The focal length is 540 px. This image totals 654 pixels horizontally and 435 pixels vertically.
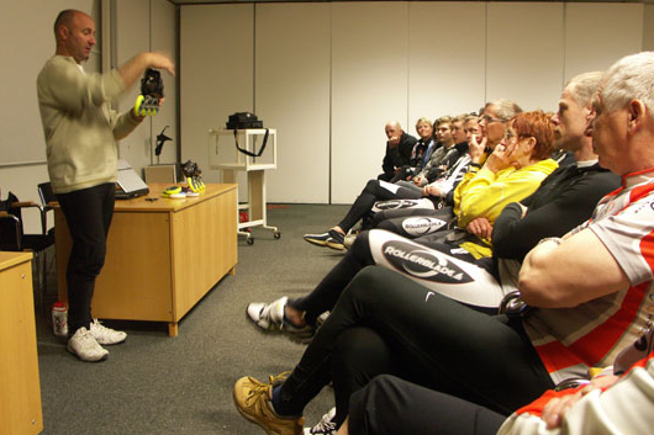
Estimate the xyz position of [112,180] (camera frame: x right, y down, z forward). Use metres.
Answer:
(-0.94, -0.16, 2.38)

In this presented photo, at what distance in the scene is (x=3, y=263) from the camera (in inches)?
56.2

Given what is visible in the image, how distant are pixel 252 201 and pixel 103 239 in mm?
3013

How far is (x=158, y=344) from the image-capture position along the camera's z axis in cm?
246

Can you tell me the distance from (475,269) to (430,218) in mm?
1205

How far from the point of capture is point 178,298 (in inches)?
101

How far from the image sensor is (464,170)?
11.4ft

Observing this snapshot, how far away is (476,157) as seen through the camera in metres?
2.80

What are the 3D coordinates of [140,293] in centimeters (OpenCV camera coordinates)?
(-88, 36, 255)

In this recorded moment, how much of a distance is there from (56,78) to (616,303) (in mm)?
2106

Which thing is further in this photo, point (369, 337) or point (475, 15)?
point (475, 15)

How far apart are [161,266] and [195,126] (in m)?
5.51

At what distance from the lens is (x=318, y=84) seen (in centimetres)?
756

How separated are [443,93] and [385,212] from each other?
463 centimetres

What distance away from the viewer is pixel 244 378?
1.58 meters

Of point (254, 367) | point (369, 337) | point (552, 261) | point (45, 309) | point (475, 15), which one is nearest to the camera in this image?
point (552, 261)

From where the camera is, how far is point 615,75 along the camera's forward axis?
3.67ft

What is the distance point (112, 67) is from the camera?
5828mm

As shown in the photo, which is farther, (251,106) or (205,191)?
(251,106)

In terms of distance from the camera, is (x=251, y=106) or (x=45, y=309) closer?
(x=45, y=309)

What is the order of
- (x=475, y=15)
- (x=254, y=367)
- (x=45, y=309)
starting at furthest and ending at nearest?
(x=475, y=15), (x=45, y=309), (x=254, y=367)

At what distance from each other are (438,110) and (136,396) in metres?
6.38

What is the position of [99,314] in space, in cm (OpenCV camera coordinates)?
(-108, 46, 258)
